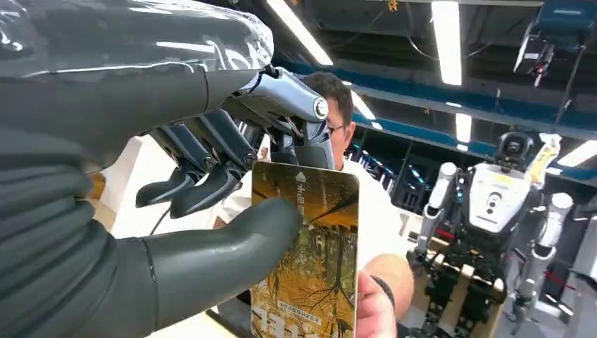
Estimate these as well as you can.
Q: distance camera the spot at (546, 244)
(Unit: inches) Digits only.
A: 60
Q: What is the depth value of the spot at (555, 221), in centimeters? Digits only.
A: 153
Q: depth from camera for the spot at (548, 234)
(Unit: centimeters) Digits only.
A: 153
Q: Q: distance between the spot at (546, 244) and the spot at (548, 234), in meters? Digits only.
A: 0.05
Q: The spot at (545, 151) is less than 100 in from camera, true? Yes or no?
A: yes
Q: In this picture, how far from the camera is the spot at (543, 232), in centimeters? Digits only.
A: 155
